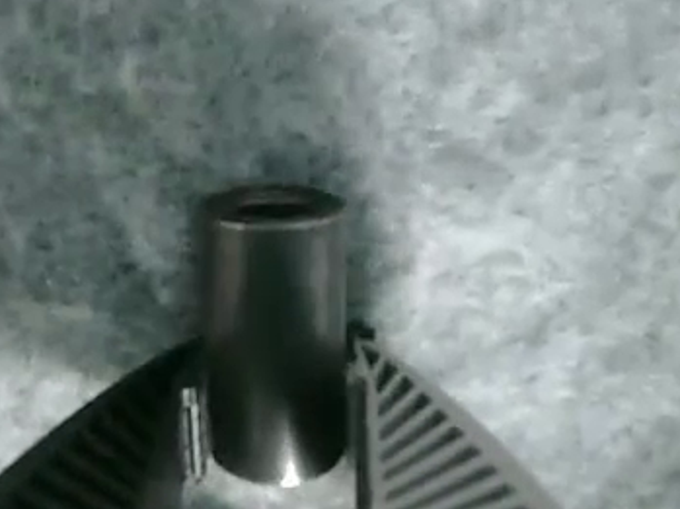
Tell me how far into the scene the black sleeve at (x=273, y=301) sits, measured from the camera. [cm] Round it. 10
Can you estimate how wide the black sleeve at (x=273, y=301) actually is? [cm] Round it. 2
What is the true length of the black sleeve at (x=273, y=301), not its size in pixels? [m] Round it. 0.04
